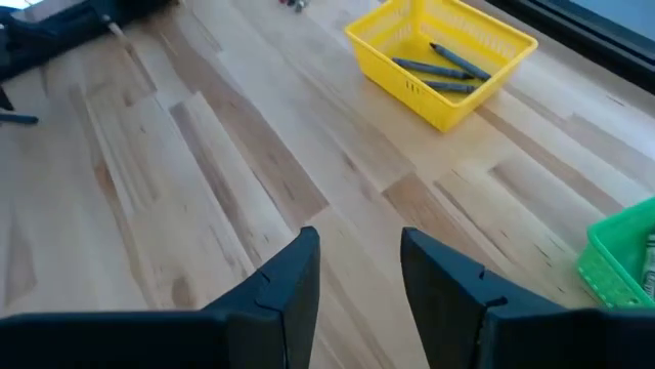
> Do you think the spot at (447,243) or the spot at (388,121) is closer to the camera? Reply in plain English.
Of the spot at (447,243) and the spot at (388,121), nearest the camera position is the spot at (447,243).
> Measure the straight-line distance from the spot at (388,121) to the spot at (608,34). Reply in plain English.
The segment joining the spot at (388,121) and the spot at (608,34) has a length of 25 centimeters.
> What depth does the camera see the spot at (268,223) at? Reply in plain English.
The image puts the spot at (268,223) at a depth of 31 centimeters.
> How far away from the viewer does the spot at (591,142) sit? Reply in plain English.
The camera depth at the spot at (591,142) is 31 centimeters.
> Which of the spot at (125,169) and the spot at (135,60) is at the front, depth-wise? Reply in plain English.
Comparing the spot at (125,169) and the spot at (135,60), the smaller distance from the camera belongs to the spot at (125,169).
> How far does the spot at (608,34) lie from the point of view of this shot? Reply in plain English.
The spot at (608,34) appears at a camera distance of 34 centimeters.
